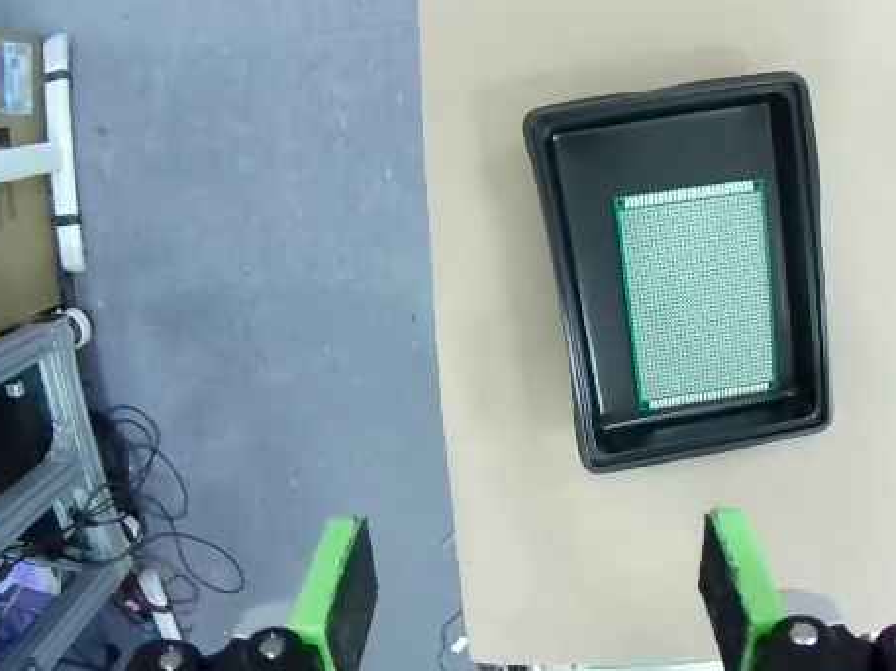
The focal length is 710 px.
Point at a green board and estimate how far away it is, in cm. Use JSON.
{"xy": [696, 265], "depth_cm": 36.7}
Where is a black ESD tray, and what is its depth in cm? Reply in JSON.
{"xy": [736, 128], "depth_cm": 34.3}
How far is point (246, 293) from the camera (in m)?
1.30
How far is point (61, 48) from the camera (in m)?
1.12
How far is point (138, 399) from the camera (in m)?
1.38
